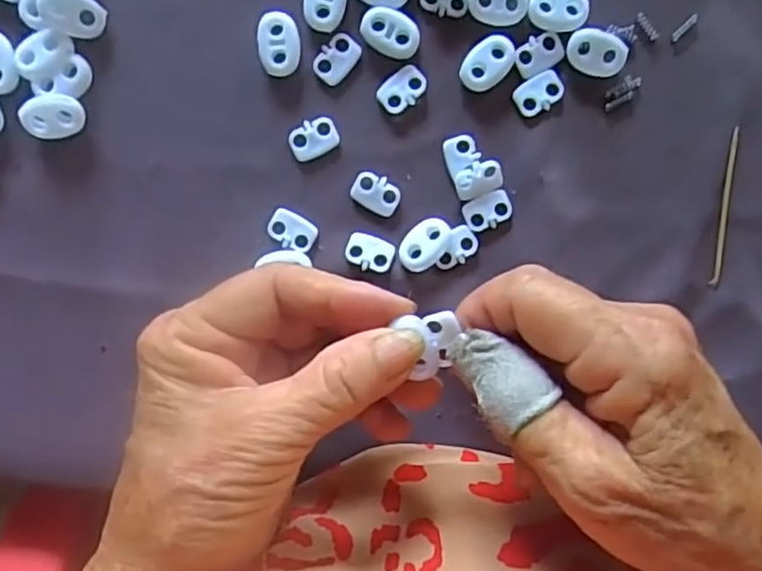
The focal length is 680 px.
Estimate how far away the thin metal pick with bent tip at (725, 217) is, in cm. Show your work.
Edges: (737, 125), (713, 287)
True size ≈ 6.4 cm
Size in pixels = sqrt((737 - 713)^2 + (287 - 125)^2) = 164 px
Distance from the camera = focal length * true size / size in pixels = 680 * 6.4 / 164 = 26.5 cm
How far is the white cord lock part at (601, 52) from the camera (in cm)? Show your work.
Edges: (565, 52), (628, 52)
True size ≈ 2.4 cm
Size in pixels = 628 - 565 = 63 px
Distance from the camera = focal length * true size / size in pixels = 680 * 2.4 / 63 = 25.9 cm
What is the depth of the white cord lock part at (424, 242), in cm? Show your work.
Edges: (444, 220), (405, 268)
True size ≈ 2.4 cm
Size in pixels = sqrt((444 - 405)^2 + (268 - 220)^2) = 62 px
Distance from the camera = focal length * true size / size in pixels = 680 * 2.4 / 62 = 26.3 cm
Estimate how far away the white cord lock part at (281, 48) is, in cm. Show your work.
Edges: (275, 11), (282, 77)
True size ≈ 2.5 cm
Size in pixels = sqrt((282 - 275)^2 + (77 - 11)^2) = 66 px
Distance from the camera = focal length * true size / size in pixels = 680 * 2.5 / 66 = 25.8 cm
